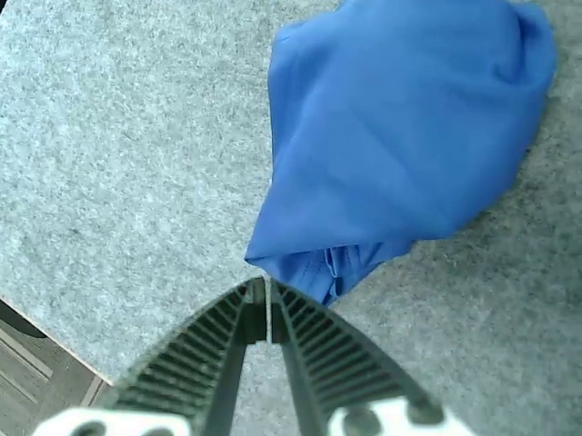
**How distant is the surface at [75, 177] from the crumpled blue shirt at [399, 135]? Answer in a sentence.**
Measured in 3D, the distance from the crumpled blue shirt at [399, 135] to the surface at [75, 177] is 24.1 cm.

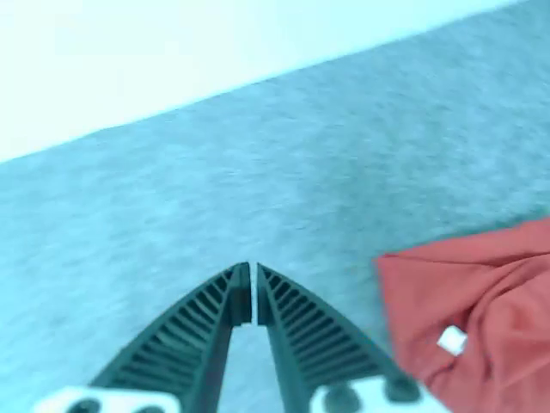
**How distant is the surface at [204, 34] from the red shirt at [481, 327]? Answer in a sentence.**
Measured in 3D, the distance from the red shirt at [481, 327] to the surface at [204, 34] is 35.1 cm.

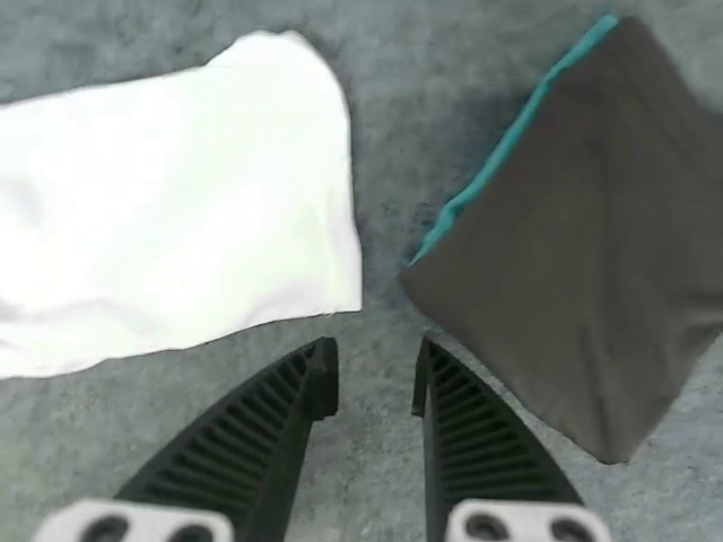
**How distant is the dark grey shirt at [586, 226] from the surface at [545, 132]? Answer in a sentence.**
Measured in 3D, the distance from the surface at [545, 132] to the dark grey shirt at [586, 226] is 5.1 cm.

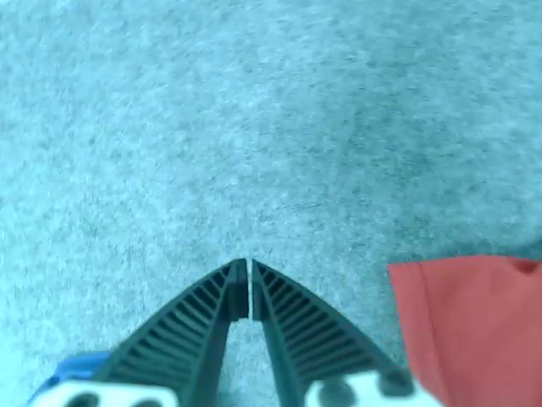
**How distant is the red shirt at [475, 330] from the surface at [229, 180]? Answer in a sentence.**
Measured in 3D, the distance from the surface at [229, 180] to the red shirt at [475, 330] is 17.2 cm.

